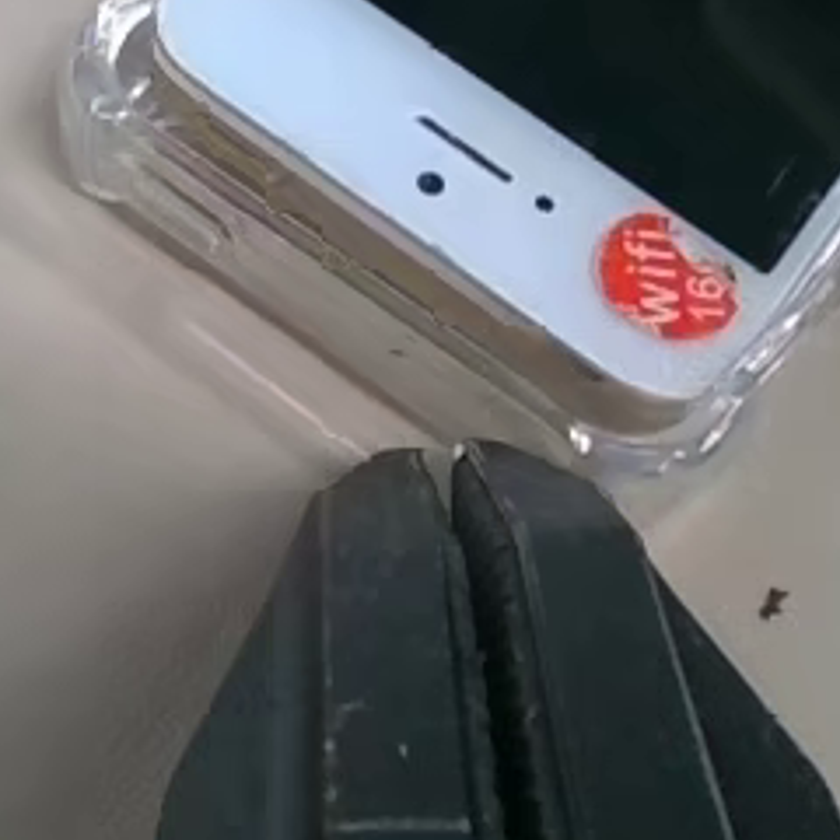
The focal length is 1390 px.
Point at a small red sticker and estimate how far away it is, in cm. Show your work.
Position in the image: (663, 274)
Opposite edges: (607, 231), (714, 332)
Apparent span = √((714 − 607)² + (332 − 231)²) = 147 px
Real span ≈ 1.1 cm
Distance = focal length × real span / apparent span = 1390 × 1.1 / 147 = 10.4 cm
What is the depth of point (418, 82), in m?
0.11
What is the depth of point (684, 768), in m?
0.06
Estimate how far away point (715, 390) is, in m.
0.10
